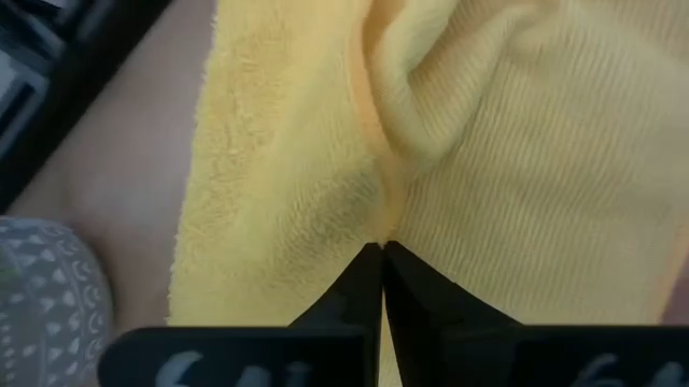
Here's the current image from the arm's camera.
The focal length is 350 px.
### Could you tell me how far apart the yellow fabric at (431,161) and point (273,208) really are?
Roughly 5.5 centimetres.

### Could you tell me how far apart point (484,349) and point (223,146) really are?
Roughly 11.9 centimetres.

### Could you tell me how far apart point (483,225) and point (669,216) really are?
Roughly 5.1 centimetres.

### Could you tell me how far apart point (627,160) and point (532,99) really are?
Roughly 3.2 centimetres.

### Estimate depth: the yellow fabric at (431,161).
10.8 centimetres or so.

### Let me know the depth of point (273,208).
About 12.1 centimetres.

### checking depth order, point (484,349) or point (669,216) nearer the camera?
Point (484,349) is nearer.

